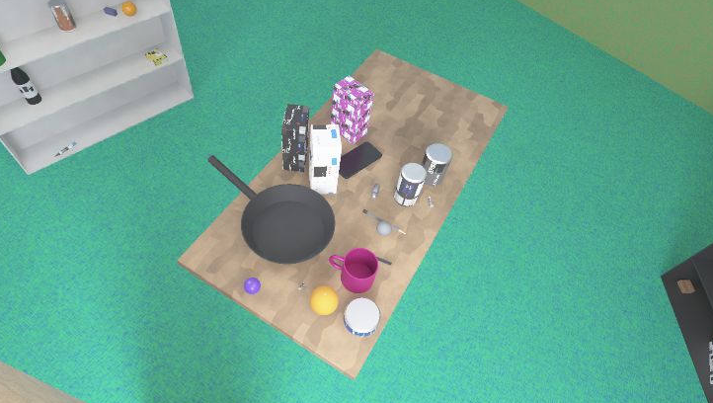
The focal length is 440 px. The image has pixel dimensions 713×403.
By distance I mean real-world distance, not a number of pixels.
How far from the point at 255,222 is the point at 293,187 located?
0.140 meters

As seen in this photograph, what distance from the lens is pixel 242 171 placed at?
2192 mm

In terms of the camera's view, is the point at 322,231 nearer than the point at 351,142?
Yes

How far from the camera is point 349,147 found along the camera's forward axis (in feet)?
4.418

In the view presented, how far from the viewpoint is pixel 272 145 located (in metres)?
2.307

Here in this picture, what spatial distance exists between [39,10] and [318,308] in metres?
1.780

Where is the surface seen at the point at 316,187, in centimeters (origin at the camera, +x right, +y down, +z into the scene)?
(-11.1, -3.9, 120.7)

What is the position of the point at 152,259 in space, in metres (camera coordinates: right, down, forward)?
(-0.882, 0.249, 1.875)

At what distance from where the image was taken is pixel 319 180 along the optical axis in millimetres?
1183

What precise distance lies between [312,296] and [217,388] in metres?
0.874

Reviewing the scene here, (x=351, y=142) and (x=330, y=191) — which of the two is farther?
(x=351, y=142)

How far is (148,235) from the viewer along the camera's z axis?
1935 millimetres

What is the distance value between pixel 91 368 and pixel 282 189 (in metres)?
1.105

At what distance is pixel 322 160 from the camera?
43.93 inches

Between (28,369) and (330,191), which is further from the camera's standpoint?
(28,369)

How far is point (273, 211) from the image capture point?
1.183 metres

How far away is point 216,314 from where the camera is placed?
1.774m
